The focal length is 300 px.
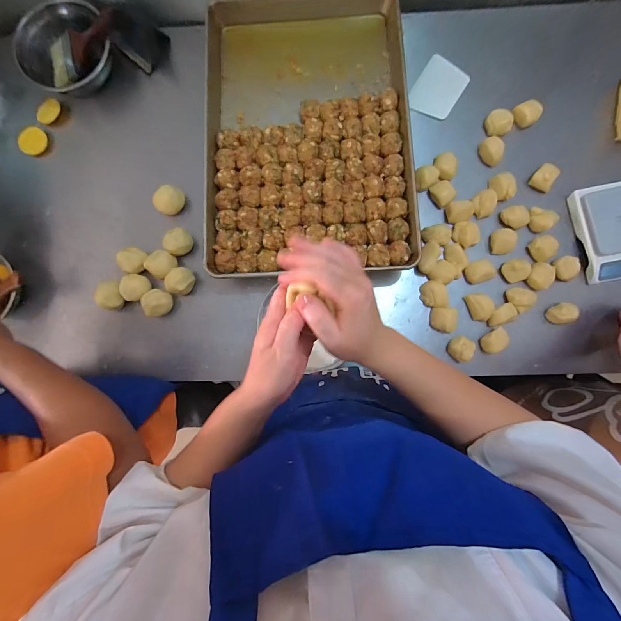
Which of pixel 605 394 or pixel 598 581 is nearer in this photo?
pixel 598 581

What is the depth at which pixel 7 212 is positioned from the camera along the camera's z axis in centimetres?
66.7

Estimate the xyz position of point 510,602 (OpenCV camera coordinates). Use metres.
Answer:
(0.104, 0.153, 0.158)

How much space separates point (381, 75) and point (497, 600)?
2.708 feet

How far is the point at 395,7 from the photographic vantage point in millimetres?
616

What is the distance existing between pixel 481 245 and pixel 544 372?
0.921 feet

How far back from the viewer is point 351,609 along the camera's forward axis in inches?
6.26

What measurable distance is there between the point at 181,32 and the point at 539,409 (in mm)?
1142

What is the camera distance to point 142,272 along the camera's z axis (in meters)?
0.62

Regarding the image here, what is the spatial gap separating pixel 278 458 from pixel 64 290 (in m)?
0.68

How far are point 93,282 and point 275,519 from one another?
66.4 centimetres

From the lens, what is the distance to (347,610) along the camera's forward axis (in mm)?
158

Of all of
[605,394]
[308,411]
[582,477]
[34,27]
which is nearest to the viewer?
[582,477]

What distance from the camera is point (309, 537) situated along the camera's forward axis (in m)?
0.17

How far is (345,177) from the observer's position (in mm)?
595

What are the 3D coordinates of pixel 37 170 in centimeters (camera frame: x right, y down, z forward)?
(-59.8, -30.7, 66.2)

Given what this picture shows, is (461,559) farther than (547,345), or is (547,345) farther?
(547,345)

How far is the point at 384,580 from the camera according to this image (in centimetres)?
17.0

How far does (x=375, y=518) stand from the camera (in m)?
0.18

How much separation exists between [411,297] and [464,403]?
0.31 metres

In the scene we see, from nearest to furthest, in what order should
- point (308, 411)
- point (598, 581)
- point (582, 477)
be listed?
1. point (598, 581)
2. point (582, 477)
3. point (308, 411)

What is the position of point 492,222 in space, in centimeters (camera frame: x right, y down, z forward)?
(37.2, -18.0, 62.0)

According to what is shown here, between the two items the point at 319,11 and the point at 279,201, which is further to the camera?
the point at 319,11
